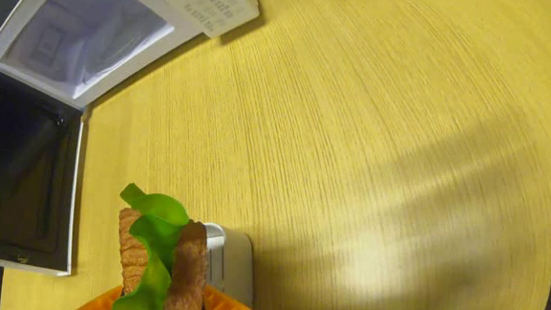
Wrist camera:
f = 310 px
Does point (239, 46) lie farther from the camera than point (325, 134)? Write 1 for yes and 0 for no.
1

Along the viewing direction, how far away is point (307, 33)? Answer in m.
0.341 m

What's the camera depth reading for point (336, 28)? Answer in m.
0.326 m

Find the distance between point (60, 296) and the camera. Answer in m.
0.324 m

